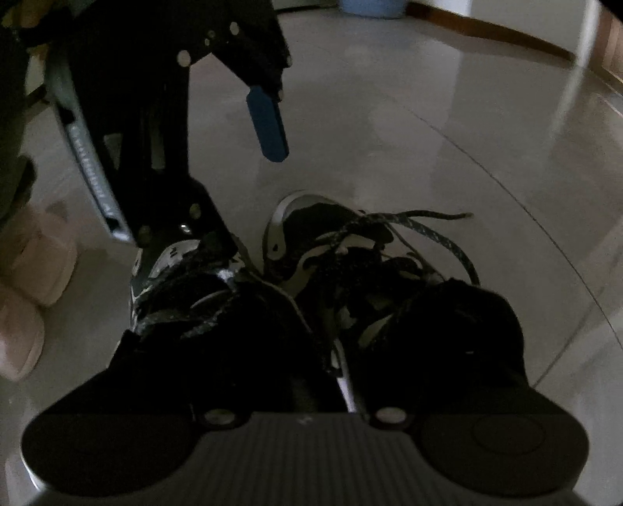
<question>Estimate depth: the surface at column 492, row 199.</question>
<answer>Maybe 24.8 cm.</answer>
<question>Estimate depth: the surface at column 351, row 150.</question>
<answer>Maybe 29.7 cm.</answer>
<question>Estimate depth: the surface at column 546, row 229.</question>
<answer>Maybe 22.4 cm.</answer>
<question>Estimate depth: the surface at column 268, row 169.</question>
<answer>Maybe 29.0 cm.</answer>
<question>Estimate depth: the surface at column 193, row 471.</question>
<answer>Maybe 3.6 cm.</answer>
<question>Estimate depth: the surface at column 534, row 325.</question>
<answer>Maybe 17.6 cm.</answer>
